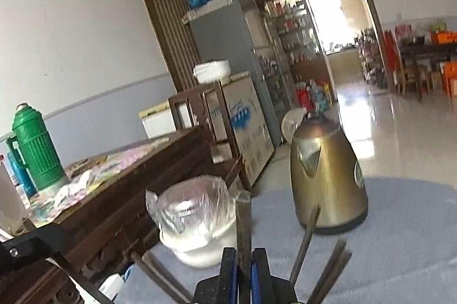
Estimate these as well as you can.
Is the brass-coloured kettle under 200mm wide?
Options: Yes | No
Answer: Yes
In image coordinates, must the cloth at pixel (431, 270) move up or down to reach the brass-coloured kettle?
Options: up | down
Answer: up
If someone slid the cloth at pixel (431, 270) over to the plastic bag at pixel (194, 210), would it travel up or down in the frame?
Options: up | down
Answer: up
